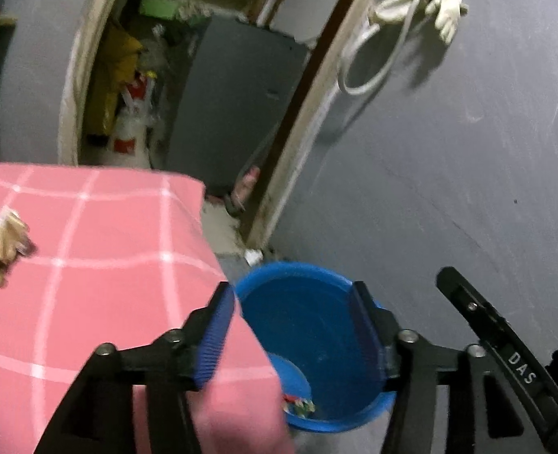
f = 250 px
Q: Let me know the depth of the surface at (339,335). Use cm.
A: Roughly 43.4 centimeters.
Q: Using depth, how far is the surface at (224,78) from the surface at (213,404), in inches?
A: Roughly 40.5 inches.
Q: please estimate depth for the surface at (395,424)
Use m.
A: Roughly 0.041 meters.
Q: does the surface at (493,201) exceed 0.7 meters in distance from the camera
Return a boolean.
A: False
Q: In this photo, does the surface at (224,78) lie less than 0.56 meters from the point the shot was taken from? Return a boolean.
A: False
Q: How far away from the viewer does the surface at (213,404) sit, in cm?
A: Roughly 12.2 centimeters.
